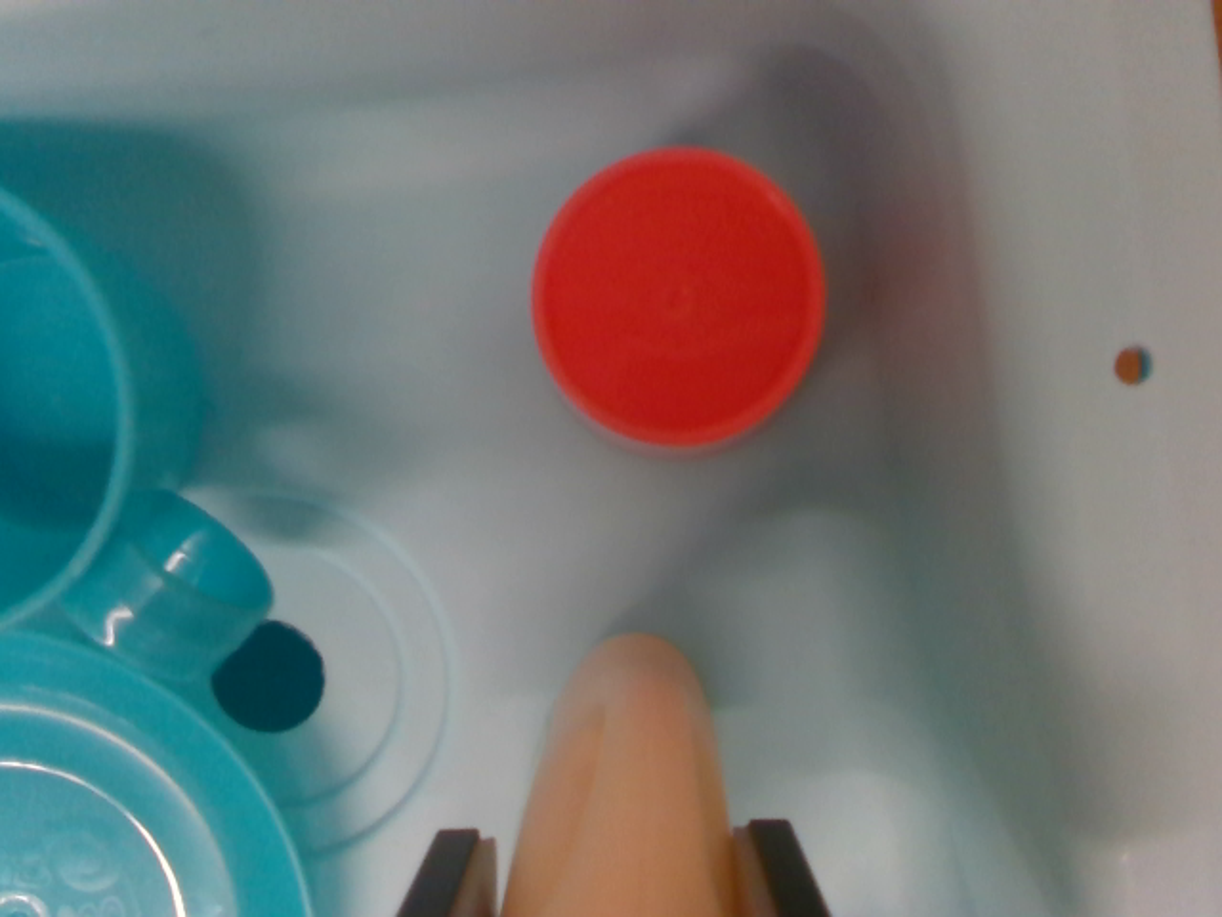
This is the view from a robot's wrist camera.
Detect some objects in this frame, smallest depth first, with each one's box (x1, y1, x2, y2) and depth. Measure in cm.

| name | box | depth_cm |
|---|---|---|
| red lid | [533, 149, 825, 447] | 12.0 |
| teal plastic cup | [0, 191, 273, 680] | 17.6 |
| teal plastic plate | [0, 634, 311, 917] | 18.1 |

